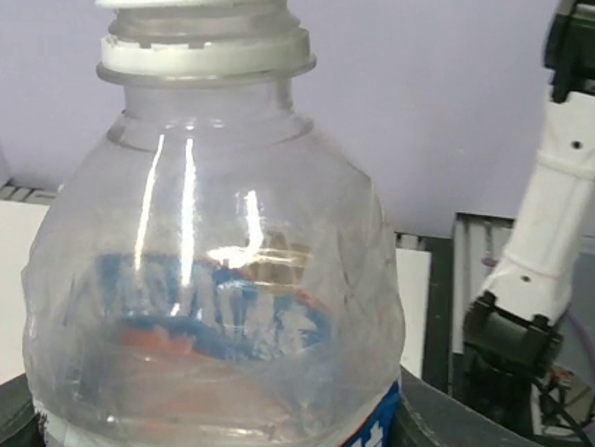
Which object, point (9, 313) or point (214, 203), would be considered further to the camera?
point (9, 313)

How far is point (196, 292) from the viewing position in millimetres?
77

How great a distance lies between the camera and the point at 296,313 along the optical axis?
0.081 metres

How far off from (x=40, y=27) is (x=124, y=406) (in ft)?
2.913

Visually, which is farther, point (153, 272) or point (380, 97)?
point (380, 97)

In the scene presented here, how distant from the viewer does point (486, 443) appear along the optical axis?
8.0 centimetres

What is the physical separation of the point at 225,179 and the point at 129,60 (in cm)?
2.0

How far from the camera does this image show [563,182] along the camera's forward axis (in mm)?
471

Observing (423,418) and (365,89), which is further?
(365,89)

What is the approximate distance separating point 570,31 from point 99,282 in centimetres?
43.2

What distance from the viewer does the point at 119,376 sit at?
7.7 cm

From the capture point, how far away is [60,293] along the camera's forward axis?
0.081m

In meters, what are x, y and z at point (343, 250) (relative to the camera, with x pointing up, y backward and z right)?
(-0.004, -0.087, 0.006)

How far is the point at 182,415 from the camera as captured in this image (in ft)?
0.251

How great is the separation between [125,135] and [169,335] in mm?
29

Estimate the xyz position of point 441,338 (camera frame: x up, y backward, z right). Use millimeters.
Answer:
(-136, -715, 169)

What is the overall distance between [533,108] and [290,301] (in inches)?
30.03

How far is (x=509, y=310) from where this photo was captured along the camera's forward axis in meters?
0.536

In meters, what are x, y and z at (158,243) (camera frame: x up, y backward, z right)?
(-0.003, -0.078, -0.018)

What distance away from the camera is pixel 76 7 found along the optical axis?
2.661ft

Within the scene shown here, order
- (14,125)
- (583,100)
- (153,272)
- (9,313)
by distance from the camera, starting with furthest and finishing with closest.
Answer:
1. (14,125)
2. (9,313)
3. (583,100)
4. (153,272)

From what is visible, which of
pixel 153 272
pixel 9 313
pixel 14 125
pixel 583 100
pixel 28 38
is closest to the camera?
pixel 153 272

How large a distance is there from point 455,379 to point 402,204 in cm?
30.5
